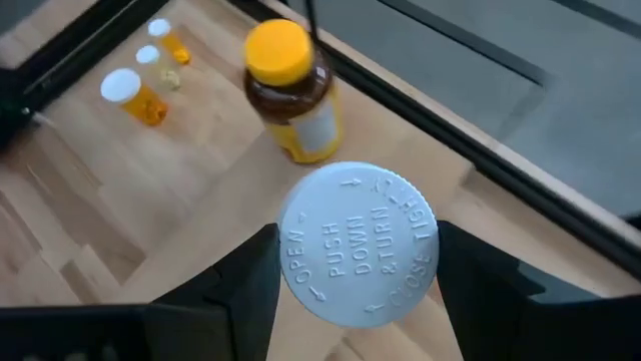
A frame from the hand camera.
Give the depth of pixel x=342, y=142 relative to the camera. 33.8 cm.
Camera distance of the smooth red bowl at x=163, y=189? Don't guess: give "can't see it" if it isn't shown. can't see it
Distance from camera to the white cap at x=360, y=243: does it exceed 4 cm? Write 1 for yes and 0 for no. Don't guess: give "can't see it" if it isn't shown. 1
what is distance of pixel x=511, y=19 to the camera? 132.6 cm.
